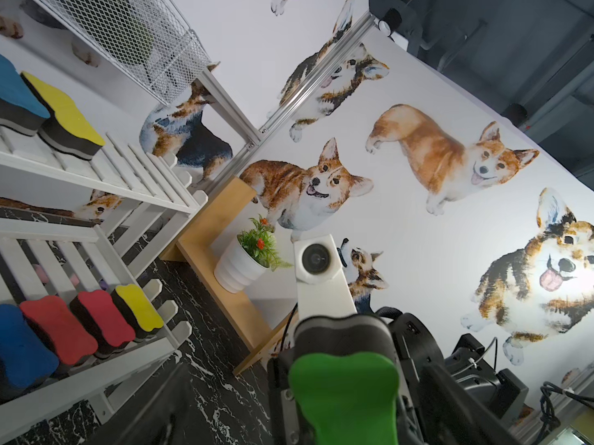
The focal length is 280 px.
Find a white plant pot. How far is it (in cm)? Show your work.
Pixel: (239, 270)
Edge pixels: (222, 255), (250, 283)
Size in pixels = √((250 - 222)² + (283 - 255)²) = 40 px
True size ≈ 10.5 cm
Depth = focal length · true size / size in pixels = 280 · 10.5 / 40 = 73.5 cm
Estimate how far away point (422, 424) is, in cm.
17.2
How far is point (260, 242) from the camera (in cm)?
72.6
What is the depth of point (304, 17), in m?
0.72
